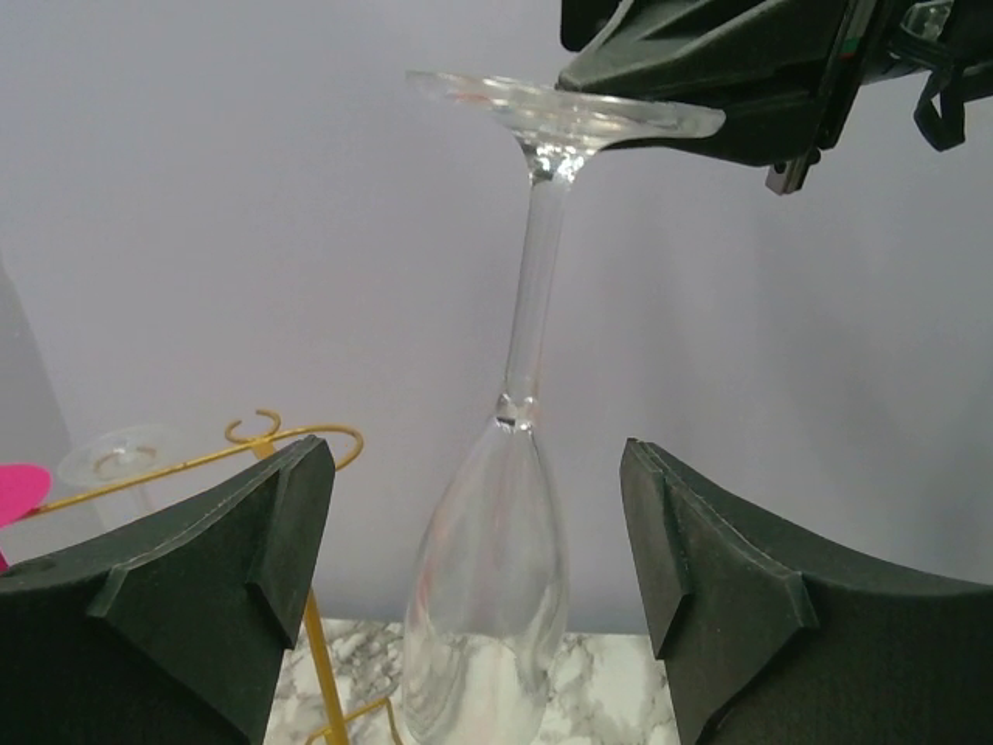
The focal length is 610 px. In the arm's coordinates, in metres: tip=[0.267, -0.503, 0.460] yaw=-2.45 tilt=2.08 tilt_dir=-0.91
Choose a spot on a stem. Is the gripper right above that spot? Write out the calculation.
Stem: pixel (553, 163)
Where the gripper would land: (485, 595)
Error right in the picture ≈ 0.021 m
Error up in the picture ≈ -0.002 m
Picture right, in the arm's axes = (cos(yaw), sin(yaw)) = (cos(-2.45), sin(-2.45)) = (-0.770, -0.638)
Picture up, in the arm's axes = (-sin(yaw), cos(yaw)) = (0.638, -0.770)
Move = error right × picture right + error up × picture up = 0.021 × (-0.770, -0.638) + (-0.002) × (0.638, -0.770) = (-0.017, -0.012) m
Goal = tip + move = (0.267, -0.503) + (-0.017, -0.012) = (0.250, -0.515) m
Distance to move = √((-0.017)² + (-0.012)²) = 0.021 m
Lined up (within 0.02 m)? 0.021 ≥ 0.02, so no
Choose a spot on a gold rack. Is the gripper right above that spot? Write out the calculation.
Gold rack: pixel (339, 720)
Where the gripper would land: (485, 595)
Error right in the picture ≈ -0.124 m
Error up in the picture ≈ 0.175 m, after correcting for the viewing angle (in raw pixels, the point is below the landing spot)
Picture right, in the arm's axes = (cos(yaw), sin(yaw)) = (cos(-2.45), sin(-2.45)) = (-0.770, -0.638)
Picture up, in the arm's axes = (-sin(yaw), cos(yaw)) = (0.638, -0.770)
Move = error right × picture right + error up × picture up = -0.124 × (-0.770, -0.638) + 0.175 × (0.638, -0.770) = (0.207, -0.056) m
Goal = tip + move = (0.267, -0.503) + (0.207, -0.056) = (0.474, -0.559) m
Distance to move = √(0.207² + (-0.056)²) = 0.214 m
Lined up (within 0.02 m)? 0.214 ≥ 0.02, so no
